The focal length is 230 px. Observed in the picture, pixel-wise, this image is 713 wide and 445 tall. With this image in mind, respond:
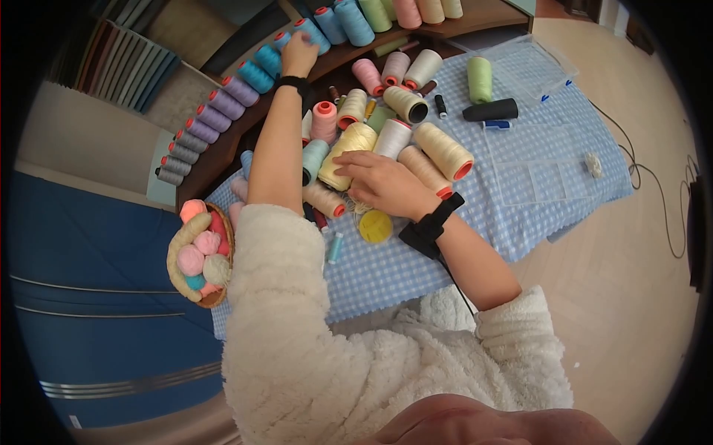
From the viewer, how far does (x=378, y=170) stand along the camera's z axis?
1.057ft

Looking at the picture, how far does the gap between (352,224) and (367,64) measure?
0.379 metres

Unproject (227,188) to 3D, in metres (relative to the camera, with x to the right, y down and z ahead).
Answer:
(-0.394, -0.139, 0.602)

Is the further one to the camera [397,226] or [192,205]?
[192,205]

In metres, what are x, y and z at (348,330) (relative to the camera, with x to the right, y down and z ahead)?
(-0.024, 0.268, 0.600)

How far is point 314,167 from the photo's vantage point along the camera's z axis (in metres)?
0.393

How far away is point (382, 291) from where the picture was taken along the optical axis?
0.398 metres

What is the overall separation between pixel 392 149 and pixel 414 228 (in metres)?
0.145

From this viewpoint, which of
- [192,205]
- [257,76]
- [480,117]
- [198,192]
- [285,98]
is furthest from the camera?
[198,192]

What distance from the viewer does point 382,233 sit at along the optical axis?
40.8cm

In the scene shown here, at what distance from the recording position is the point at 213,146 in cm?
53.1

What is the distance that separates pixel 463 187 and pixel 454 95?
0.212m

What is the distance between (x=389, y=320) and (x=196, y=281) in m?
0.529

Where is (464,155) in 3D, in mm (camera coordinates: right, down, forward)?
(159, -118, 300)

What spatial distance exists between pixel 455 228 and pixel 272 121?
0.310 m

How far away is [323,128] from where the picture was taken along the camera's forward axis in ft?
1.375

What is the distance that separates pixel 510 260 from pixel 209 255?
2.095 ft

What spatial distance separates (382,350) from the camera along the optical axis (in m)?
0.250

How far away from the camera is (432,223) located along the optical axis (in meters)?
0.303

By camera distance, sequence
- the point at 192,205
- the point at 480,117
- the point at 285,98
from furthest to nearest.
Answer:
1. the point at 192,205
2. the point at 480,117
3. the point at 285,98

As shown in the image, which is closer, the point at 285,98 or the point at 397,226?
the point at 285,98

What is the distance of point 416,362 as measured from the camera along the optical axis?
0.256 metres

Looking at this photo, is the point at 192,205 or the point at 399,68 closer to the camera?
the point at 399,68
